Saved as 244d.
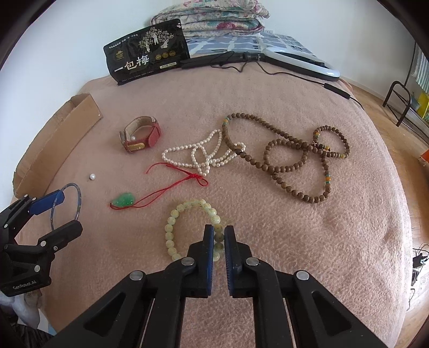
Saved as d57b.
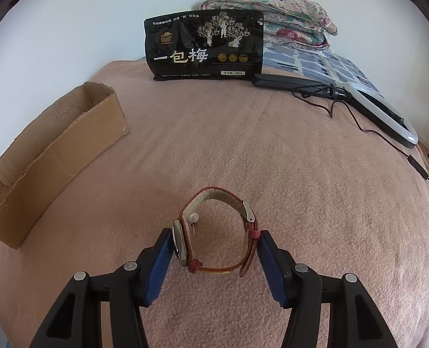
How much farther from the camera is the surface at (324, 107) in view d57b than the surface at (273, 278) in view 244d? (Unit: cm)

18.7 cm

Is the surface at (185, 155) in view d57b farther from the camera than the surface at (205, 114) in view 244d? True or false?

false

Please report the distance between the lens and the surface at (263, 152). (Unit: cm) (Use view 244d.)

about 17.7 cm

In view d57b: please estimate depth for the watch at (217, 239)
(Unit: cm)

about 13.4 cm

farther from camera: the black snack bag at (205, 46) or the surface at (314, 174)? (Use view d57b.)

the black snack bag at (205, 46)

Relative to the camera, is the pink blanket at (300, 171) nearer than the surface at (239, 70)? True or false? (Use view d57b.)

true

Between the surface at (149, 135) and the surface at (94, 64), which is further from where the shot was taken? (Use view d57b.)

the surface at (94, 64)

